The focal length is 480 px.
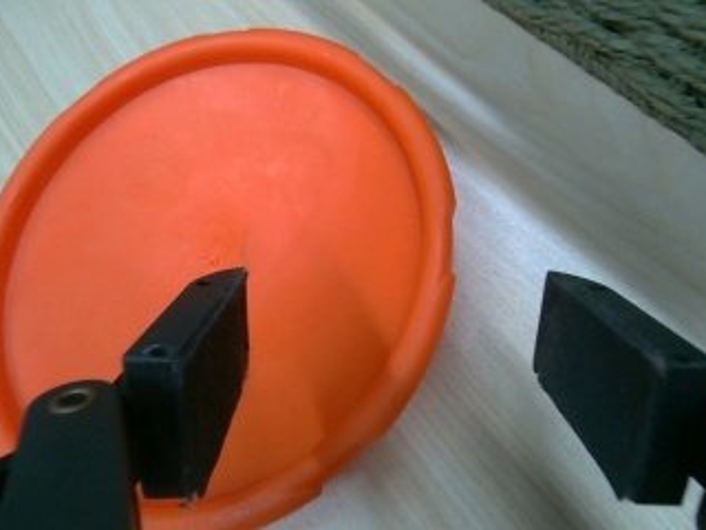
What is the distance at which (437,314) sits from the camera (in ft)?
0.367

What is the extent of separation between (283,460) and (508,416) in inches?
2.27

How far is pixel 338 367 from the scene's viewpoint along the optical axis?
126 millimetres

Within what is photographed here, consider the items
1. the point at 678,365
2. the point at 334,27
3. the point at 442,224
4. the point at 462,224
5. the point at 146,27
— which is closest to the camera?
the point at 678,365

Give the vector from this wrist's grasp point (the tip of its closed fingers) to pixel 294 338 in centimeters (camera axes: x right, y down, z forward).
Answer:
(-2.3, 1.4, 2.2)

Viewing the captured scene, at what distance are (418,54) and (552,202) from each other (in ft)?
0.224

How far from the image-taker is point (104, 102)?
16.3 centimetres

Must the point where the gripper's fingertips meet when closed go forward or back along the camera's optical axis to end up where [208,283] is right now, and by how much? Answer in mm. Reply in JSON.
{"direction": "back", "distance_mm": 24}

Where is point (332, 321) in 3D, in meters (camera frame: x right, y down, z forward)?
(-0.006, 0.015, 0.132)

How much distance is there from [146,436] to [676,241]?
0.429ft

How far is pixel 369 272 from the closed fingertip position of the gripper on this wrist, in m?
0.019

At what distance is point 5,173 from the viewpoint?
19.2cm

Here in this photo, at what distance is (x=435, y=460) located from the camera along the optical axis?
122 mm

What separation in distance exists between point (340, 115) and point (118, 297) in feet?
0.292

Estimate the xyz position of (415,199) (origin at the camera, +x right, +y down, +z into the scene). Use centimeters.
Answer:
(1.7, -1.7, 12.9)

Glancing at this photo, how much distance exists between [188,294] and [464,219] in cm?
8.6

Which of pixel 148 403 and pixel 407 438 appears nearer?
pixel 148 403

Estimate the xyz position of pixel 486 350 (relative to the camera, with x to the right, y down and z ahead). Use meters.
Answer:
(0.035, 0.023, 0.128)

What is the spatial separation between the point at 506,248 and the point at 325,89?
0.238 feet

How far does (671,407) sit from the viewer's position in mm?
63

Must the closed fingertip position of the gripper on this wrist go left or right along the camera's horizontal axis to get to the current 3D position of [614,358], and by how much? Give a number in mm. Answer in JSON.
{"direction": "right", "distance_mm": 32}

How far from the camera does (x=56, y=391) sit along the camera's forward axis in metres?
0.064

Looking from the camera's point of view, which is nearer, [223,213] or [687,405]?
[687,405]

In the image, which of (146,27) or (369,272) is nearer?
(369,272)

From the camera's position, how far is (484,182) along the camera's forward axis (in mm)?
143

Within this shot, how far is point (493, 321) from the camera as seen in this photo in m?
0.130

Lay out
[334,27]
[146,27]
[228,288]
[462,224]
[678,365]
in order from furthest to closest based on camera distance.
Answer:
1. [146,27]
2. [334,27]
3. [462,224]
4. [228,288]
5. [678,365]
